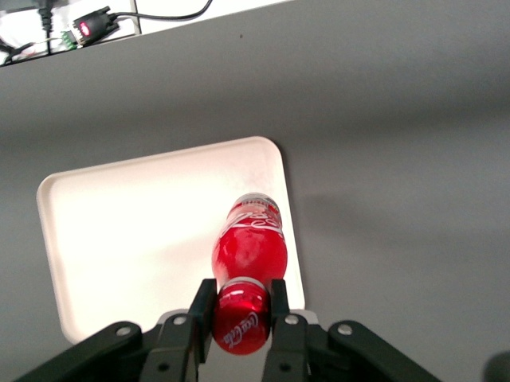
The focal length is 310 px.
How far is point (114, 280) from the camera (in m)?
0.462
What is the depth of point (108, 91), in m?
0.443
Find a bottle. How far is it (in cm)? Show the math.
Position in the image: (250, 250)
Edges: (213, 274), (284, 274)
Apparent span = 284 - 213 = 71 px
Real span ≈ 4.4 cm
Distance = focal length * real span / apparent span = 310 * 4.4 / 71 = 19.2 cm
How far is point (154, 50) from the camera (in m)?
0.432
